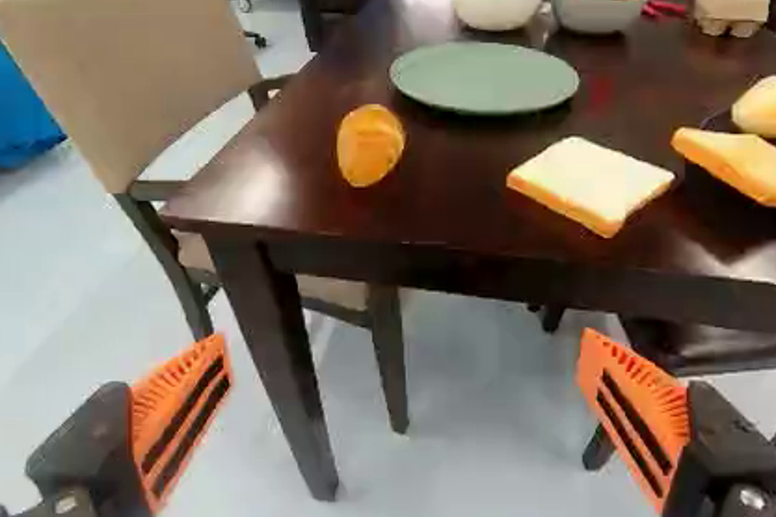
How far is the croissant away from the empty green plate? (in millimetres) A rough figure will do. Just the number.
274

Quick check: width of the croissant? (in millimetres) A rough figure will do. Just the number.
70

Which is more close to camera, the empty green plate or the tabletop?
tabletop

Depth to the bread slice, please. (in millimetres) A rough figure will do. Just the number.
394

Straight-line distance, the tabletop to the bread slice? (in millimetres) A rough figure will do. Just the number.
219

